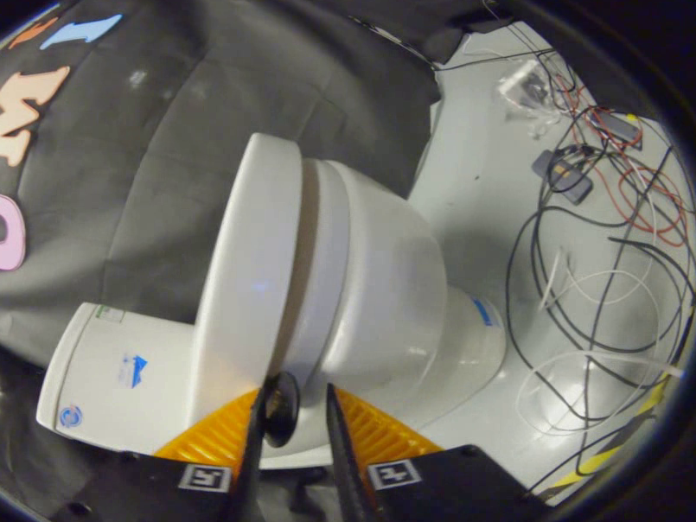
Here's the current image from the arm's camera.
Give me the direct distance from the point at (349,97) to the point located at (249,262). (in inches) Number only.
27.9
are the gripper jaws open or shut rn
The jaws are open, with a gap between them.
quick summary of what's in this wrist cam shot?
A two-finger gripper with orange parts is in front of a white toilet, with black sheeting behind it and a tangle of cables on the pale floor.
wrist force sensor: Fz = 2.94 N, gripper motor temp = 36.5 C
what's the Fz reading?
Fz reads 2.94 N.
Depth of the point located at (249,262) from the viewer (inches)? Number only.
5.1
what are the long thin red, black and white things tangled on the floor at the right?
Cables
